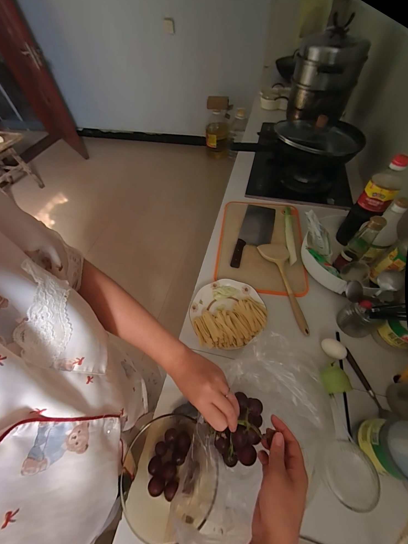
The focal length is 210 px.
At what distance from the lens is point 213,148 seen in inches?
87.66

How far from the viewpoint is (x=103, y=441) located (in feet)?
0.720

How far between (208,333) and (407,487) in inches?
17.54

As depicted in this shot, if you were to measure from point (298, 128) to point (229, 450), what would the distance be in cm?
115.9

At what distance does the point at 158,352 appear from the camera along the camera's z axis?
1.160 feet

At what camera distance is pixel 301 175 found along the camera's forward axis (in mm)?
938

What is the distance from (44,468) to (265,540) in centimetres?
25.0

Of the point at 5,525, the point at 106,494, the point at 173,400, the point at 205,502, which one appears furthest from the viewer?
the point at 173,400

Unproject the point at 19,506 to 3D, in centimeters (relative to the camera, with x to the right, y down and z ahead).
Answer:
(-13.2, 16.8, 15.5)

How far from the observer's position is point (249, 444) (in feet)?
1.122

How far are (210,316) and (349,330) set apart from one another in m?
0.363

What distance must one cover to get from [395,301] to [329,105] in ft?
3.495

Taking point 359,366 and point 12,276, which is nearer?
point 12,276

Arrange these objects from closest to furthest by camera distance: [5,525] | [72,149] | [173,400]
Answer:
[5,525] → [173,400] → [72,149]

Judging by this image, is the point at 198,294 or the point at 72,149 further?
the point at 72,149

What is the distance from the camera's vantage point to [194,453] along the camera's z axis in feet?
1.210

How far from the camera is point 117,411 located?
9.96 inches

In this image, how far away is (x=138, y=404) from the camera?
420mm

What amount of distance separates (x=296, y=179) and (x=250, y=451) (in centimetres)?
96.6

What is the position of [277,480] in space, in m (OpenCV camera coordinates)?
(0.096, 0.270, 0.273)

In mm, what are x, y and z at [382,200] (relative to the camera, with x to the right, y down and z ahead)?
(477, -191, 556)

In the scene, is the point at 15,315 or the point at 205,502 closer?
the point at 15,315

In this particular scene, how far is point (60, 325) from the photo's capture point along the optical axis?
21.0 centimetres
